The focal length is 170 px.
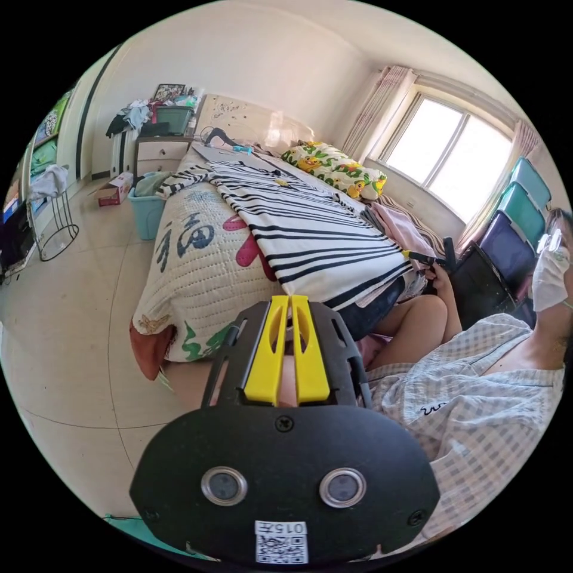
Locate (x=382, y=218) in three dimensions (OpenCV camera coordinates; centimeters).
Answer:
(52.1, -41.5, 81.0)

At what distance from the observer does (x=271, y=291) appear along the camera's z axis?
249 mm

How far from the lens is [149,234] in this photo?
0.80 m

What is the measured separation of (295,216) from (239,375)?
389 millimetres

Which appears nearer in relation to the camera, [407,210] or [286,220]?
[286,220]

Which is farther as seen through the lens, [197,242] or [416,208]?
[416,208]

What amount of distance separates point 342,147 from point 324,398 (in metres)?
3.35

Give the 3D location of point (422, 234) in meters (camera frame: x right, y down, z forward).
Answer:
(1.393, -0.602, 1.367)

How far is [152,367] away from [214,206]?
399mm

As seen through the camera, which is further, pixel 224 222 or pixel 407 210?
pixel 407 210

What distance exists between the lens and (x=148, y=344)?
0.26m

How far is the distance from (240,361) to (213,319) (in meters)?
0.17

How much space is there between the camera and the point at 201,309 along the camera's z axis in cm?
21.2

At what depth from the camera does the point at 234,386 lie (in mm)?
62

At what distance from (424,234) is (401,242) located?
109.9 cm

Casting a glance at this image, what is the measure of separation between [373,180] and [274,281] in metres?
2.02

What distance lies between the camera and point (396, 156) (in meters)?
1.83

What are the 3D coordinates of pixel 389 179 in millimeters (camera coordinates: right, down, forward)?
(1433, -1607, 1840)

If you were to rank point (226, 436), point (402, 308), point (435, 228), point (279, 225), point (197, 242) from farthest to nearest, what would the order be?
point (435, 228) → point (402, 308) → point (279, 225) → point (197, 242) → point (226, 436)

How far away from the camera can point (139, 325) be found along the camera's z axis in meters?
0.22

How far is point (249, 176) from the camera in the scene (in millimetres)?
532

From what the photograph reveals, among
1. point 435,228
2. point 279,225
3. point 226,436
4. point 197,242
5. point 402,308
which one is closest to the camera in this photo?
point 226,436

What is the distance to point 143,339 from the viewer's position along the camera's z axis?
251 mm
